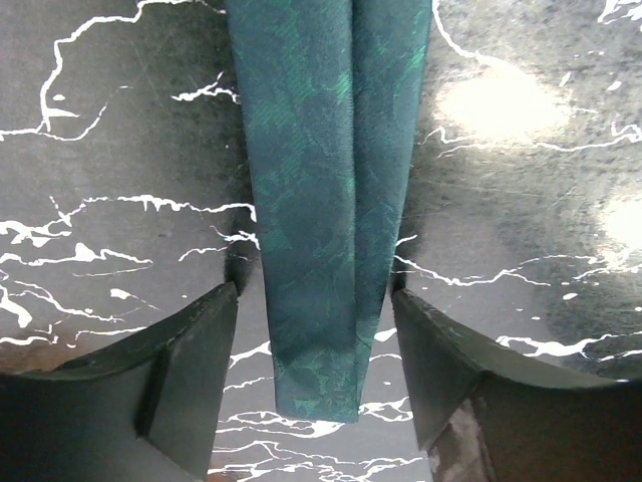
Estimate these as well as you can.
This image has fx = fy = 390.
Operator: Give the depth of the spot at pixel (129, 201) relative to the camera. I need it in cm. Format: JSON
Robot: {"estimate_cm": 12.9}
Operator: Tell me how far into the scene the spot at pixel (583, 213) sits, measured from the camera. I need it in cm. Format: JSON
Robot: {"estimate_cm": 12.8}
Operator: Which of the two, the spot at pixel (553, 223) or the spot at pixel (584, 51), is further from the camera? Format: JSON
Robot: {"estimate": "spot at pixel (553, 223)"}
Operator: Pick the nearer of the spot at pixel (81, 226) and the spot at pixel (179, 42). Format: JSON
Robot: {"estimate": "spot at pixel (179, 42)"}
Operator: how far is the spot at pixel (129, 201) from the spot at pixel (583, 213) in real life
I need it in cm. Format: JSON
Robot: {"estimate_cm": 15.1}
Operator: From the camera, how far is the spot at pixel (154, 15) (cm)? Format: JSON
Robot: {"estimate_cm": 9.8}
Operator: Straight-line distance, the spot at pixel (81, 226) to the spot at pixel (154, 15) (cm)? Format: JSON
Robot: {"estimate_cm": 7.6}
